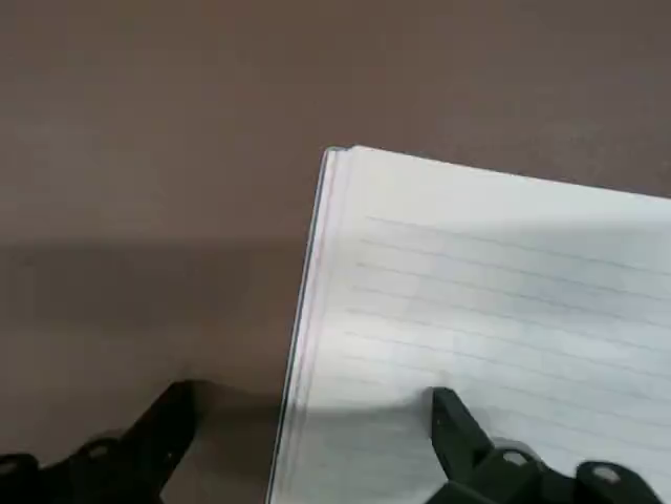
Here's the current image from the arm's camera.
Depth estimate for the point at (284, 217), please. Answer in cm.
about 14.1 centimetres
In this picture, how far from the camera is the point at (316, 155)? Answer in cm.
about 13.9 centimetres
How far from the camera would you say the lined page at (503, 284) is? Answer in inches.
about 5.3 inches
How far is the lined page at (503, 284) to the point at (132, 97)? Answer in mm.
about 141 millimetres
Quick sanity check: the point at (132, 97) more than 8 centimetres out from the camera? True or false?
true
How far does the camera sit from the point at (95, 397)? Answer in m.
about 0.147 metres
